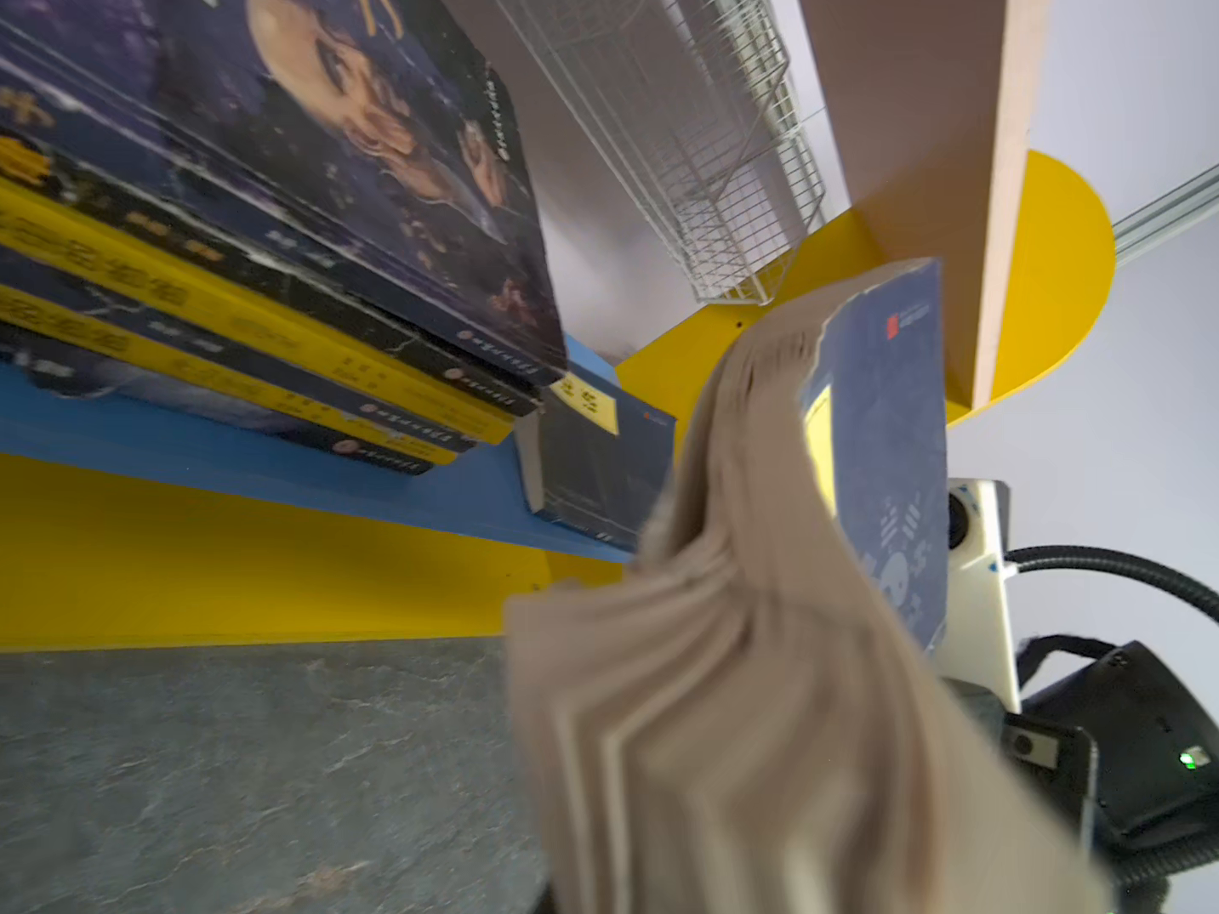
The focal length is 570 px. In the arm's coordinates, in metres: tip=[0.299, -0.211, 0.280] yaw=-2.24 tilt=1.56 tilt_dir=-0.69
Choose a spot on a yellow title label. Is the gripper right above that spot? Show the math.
Yellow title label: pixel (26, 220)
Where the gripper would land: below the image
Gap right in the image ≈ -0.137 m
Gap up in the image ≈ 0.069 m
Image right, in the arm's axes = (cos(yaw), sin(yaw)) = (cos(-2.24), sin(-2.24)) = (-0.620, -0.784)
Image up, in the arm's axes = (-sin(yaw), cos(yaw)) = (0.784, -0.620)
Move = gap right × image right + gap up × image up = -0.137 × (-0.620, -0.784) + 0.069 × (0.784, -0.620) = (0.139, 0.065) m
Goal = tip + move = (0.299, -0.211) + (0.139, 0.065) = (0.438, -0.146) m
Length of the move = √(0.139² + 0.065²) = 0.153 m
Lined up (within 0.02 m)? 0.153 ≥ 0.02, so no
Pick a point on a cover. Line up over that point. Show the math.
Cover: pixel (321, 89)
Where the gripper would land: below the image
Gap right in the image ≈ -0.142 m
Gap up in the image ≈ 0.134 m
Image right, in the arm's axes = (cos(yaw), sin(yaw)) = (cos(-2.24), sin(-2.24)) = (-0.620, -0.784)
Image up, in the arm's axes = (-sin(yaw), cos(yaw)) = (0.784, -0.620)
Move = gap right × image right + gap up × image up = -0.142 × (-0.620, -0.784) + 0.134 × (0.784, -0.620) = (0.193, 0.028) m
Goal = tip + move = (0.299, -0.211) + (0.193, 0.028) = (0.492, -0.183) m
Length of the move = √(0.193² + 0.028²) = 0.195 m
Lined up before the move (within 0.02 m)? 0.195 ≥ 0.02, so no
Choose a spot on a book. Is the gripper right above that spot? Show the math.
Book: pixel (594, 443)
Where the gripper would land: below the image
Gap right in the image ≈ 0.035 m
Gap up in the image ≈ 0.312 m
Image right, in the arm's axes = (cos(yaw), sin(yaw)) = (cos(-2.24), sin(-2.24)) = (-0.620, -0.784)
Image up, in the arm's axes = (-sin(yaw), cos(yaw)) = (0.784, -0.620)
Move = gap right × image right + gap up × image up = 0.035 × (-0.620, -0.784) + 0.312 × (0.784, -0.620) = (0.223, -0.221) m
Goal = tip + move = (0.299, -0.211) + (0.223, -0.221) = (0.522, -0.432) m
Length of the move = √(0.223² + (-0.221)²) = 0.314 m
Lined up (within 0.02 m)? 0.314 ≥ 0.02, so no
